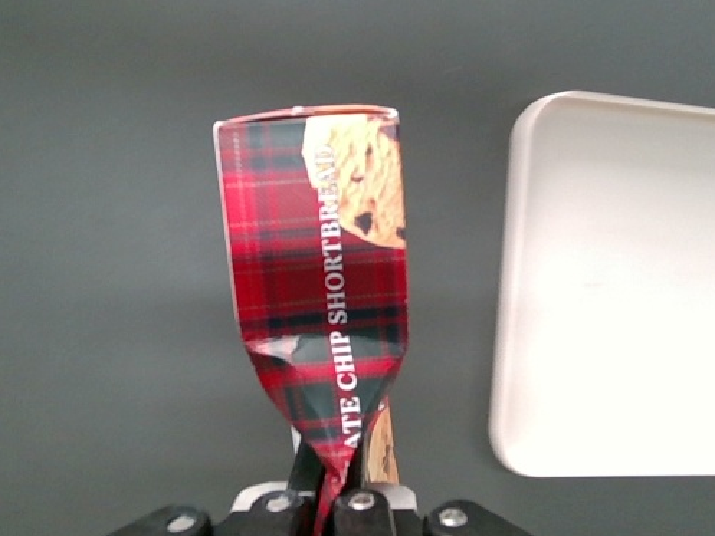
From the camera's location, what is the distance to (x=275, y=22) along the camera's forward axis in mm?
335

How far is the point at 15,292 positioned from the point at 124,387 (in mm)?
83

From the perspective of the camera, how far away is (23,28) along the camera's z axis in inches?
12.46

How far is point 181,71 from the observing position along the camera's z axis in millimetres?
330

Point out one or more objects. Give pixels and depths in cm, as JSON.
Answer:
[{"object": "box", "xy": [322, 250], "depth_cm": 12.3}]

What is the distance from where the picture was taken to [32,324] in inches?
12.96

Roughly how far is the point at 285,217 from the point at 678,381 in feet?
1.22

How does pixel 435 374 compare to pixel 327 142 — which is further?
pixel 435 374

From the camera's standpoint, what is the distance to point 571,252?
37.1 centimetres

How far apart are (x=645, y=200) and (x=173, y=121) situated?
1.019 ft

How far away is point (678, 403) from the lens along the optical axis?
39.1 cm

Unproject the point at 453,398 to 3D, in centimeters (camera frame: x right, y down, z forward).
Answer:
(6.4, 8.7, 36.8)

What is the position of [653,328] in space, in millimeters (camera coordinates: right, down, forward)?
(207, 42, 382)

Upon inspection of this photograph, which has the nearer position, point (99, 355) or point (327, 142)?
point (327, 142)

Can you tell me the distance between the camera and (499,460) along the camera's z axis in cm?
37.6

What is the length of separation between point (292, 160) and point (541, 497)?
35.0 cm

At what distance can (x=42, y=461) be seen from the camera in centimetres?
33.6

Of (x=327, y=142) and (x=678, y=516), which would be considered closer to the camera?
(x=327, y=142)
